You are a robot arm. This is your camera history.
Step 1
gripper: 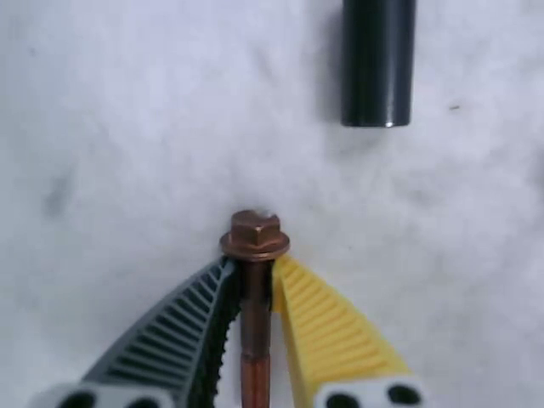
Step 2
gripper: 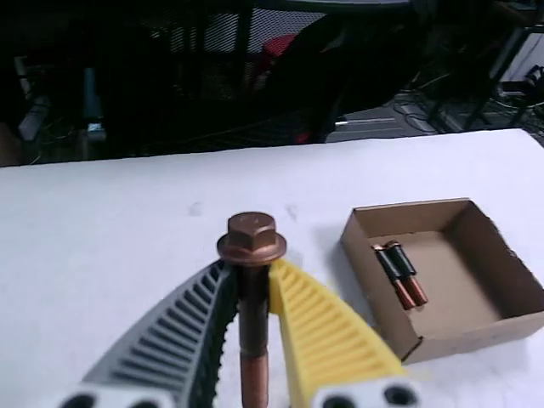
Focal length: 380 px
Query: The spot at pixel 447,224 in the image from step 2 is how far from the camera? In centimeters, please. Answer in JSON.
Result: {"value_cm": 45}
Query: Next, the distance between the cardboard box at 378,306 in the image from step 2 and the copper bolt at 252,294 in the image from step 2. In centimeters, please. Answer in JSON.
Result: {"value_cm": 27}
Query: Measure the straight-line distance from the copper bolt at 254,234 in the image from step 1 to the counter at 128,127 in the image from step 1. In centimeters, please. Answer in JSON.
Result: {"value_cm": 5}
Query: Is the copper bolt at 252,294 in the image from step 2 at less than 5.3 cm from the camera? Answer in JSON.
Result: {"value": false}
